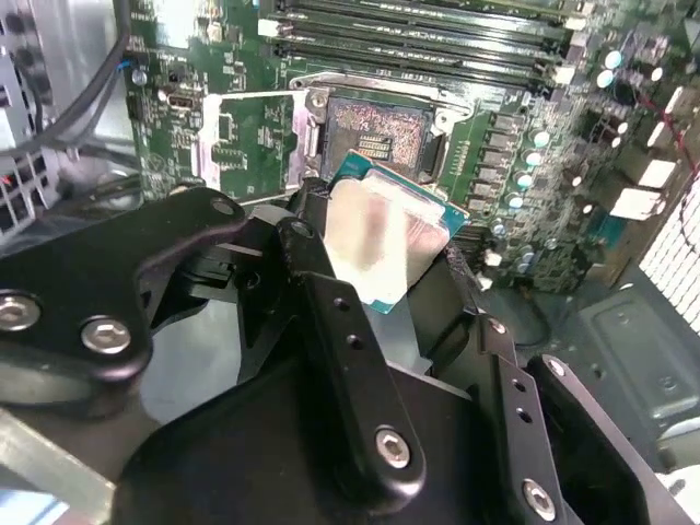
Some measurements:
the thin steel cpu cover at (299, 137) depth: 24.3cm.
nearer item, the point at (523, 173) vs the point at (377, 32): The point at (377, 32).
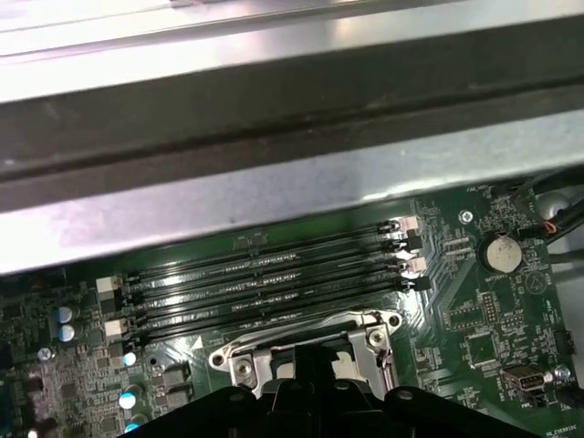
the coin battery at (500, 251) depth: 19.3cm.
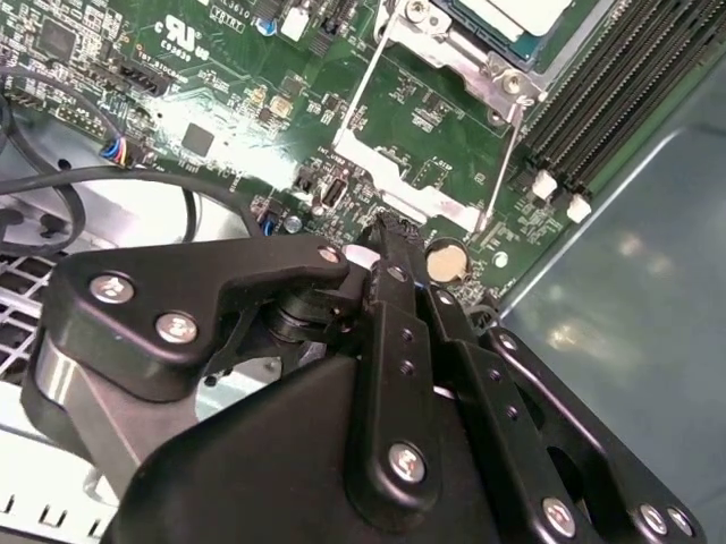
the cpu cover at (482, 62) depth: 16.8cm.
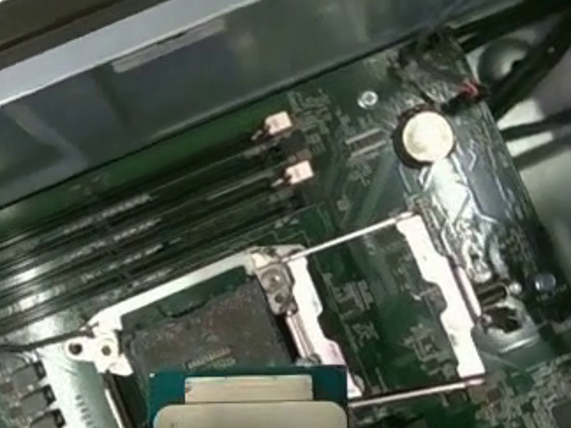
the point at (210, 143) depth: 27.8cm.
